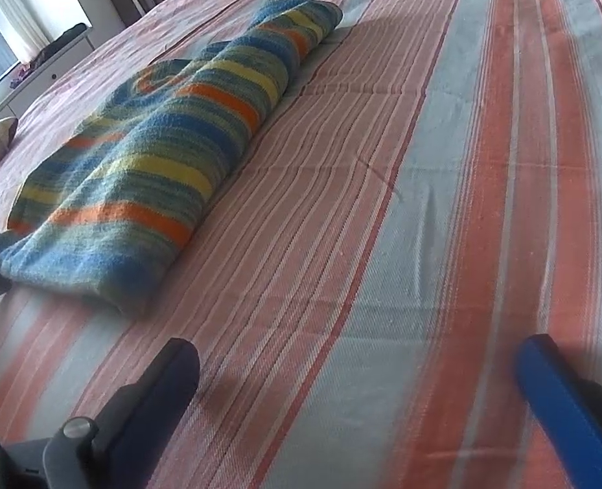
What's the distance to pixel (334, 250) from the camera position? Use m. -> approximately 0.133 m
Which lies at the greater depth: pixel (426, 87) or pixel (226, 401)? -> pixel (426, 87)
Given 0.23 m, is pixel (423, 295) nearer the camera than that? -> yes
